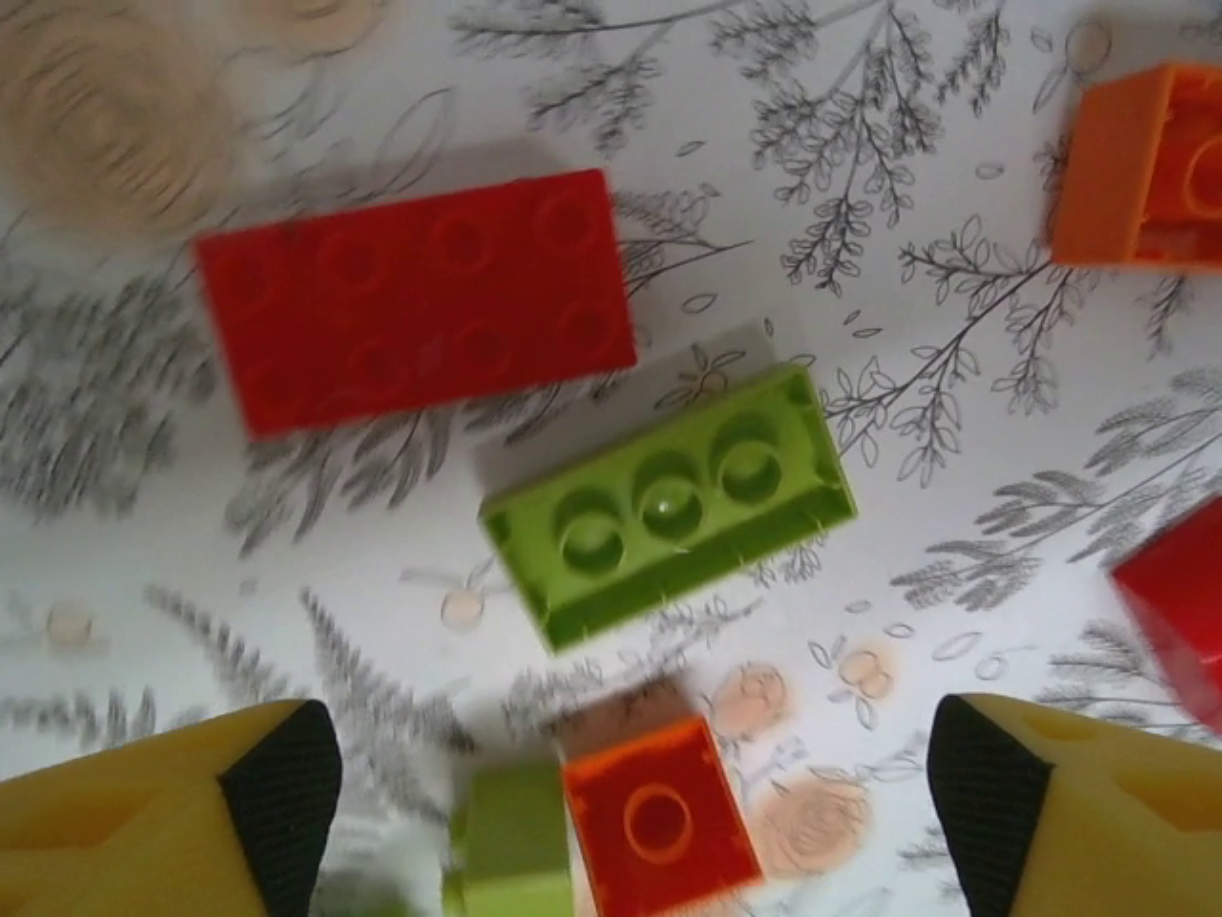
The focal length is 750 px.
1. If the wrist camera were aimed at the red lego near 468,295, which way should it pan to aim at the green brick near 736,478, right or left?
right
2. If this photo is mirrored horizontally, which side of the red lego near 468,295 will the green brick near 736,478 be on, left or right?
left
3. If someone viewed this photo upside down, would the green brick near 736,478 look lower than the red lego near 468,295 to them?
no
